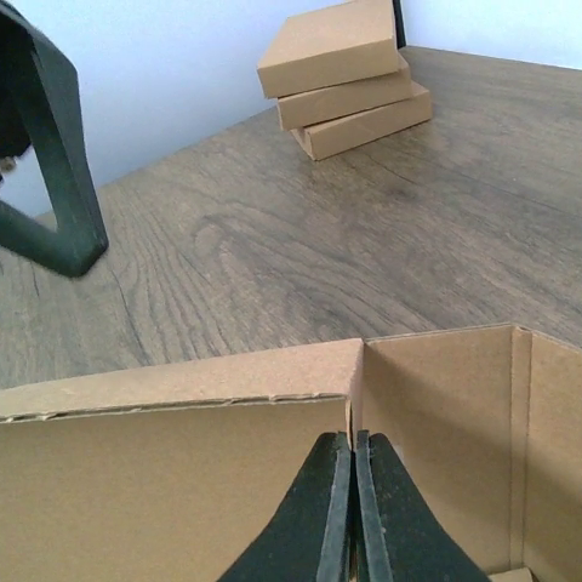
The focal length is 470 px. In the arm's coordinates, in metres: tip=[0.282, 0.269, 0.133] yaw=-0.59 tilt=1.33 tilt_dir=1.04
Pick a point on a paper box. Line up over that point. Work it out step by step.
Paper box: at (341, 43)
Going straight down, the gripper lands at: (351, 461)
Offset right in the picture: about -0.013 m
Offset up in the picture: about 0.438 m
Picture right, in the arm's axes = (cos(yaw), sin(yaw)) = (cos(-0.59), sin(-0.59)) = (0.831, -0.556)
Picture up, in the arm's axes = (-sin(yaw), cos(yaw)) = (0.556, 0.831)
Move = offset right * picture right + offset up * picture up = -0.013 * (0.831, -0.556) + 0.438 * (0.556, 0.831) = (0.233, 0.371) m
Target = tip + move = (0.282, 0.269) + (0.233, 0.371) = (0.515, 0.640) m
Length of the move = sqrt(0.233^2 + 0.371^2) = 0.438 m
Lined up before moving (within 0.02 m)? 0.438 >= 0.02, so no
